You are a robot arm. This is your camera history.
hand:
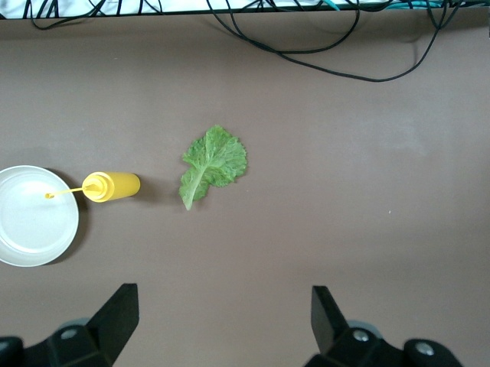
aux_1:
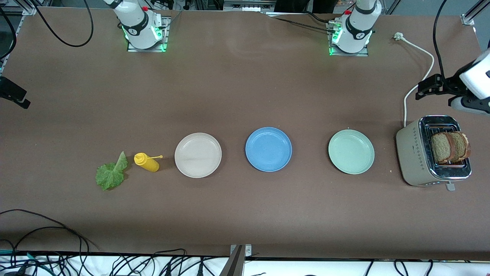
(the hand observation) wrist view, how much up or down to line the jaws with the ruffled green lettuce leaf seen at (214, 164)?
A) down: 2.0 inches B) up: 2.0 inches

B

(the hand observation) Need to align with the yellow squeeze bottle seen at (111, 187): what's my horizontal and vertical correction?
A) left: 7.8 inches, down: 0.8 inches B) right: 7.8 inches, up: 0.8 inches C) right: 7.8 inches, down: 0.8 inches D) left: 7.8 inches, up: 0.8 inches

D

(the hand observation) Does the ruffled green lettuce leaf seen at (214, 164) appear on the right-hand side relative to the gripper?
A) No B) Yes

A

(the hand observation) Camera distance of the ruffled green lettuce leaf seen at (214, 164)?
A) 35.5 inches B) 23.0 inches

B

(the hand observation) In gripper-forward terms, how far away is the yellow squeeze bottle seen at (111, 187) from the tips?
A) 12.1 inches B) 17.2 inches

A

